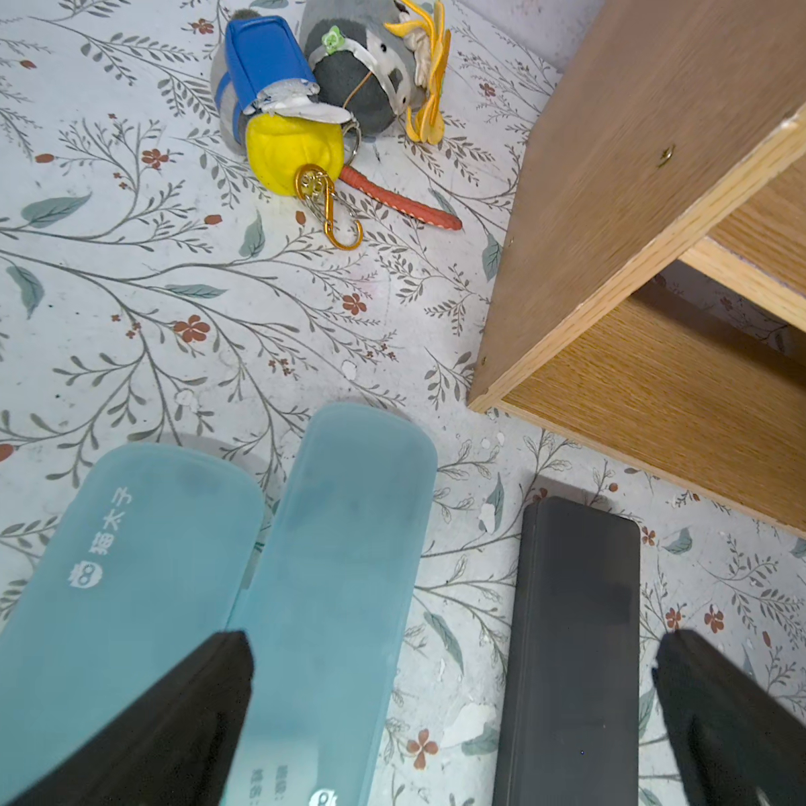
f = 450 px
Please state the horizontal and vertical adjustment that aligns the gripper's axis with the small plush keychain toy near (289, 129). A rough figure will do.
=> Left 10 cm, up 10 cm
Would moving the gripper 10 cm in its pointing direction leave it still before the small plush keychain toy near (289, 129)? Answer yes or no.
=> Yes
